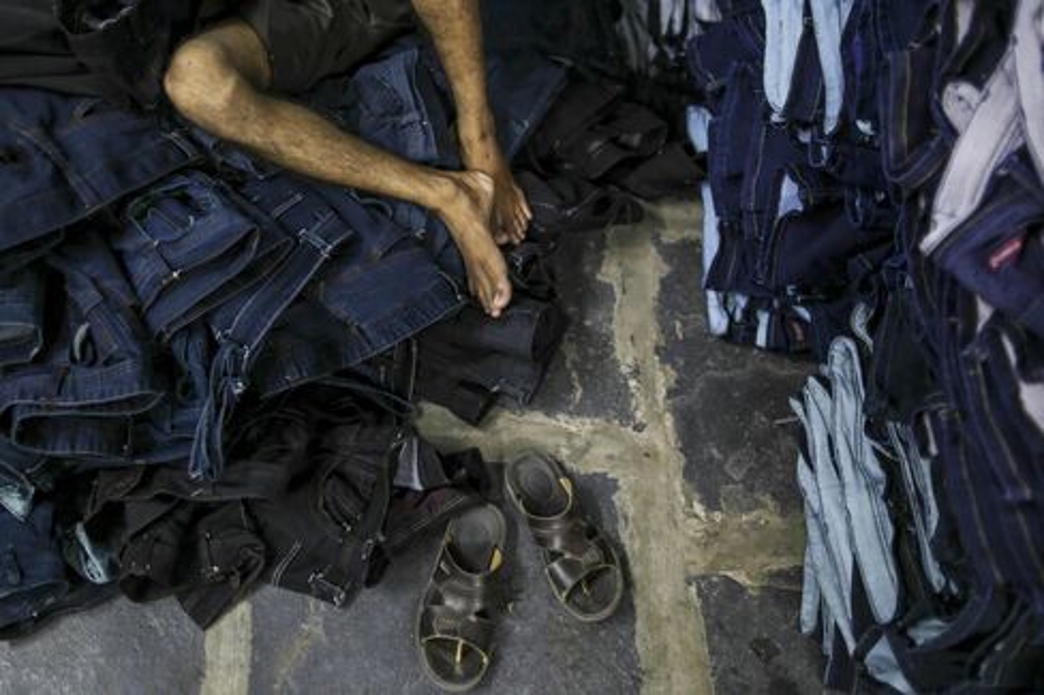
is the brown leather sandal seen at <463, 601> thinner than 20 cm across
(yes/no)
yes
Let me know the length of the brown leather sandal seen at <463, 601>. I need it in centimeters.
26.5 cm
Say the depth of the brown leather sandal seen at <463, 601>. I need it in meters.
2.022 m
